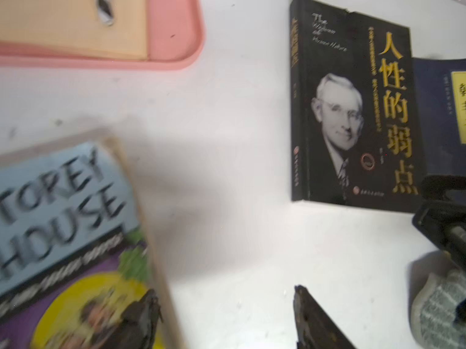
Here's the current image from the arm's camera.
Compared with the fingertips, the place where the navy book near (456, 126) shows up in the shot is higher.
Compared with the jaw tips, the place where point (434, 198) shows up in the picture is higher.
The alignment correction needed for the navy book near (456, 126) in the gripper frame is 0.299 m to the right and 0.027 m up.
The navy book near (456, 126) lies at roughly 0.264 m from the camera.
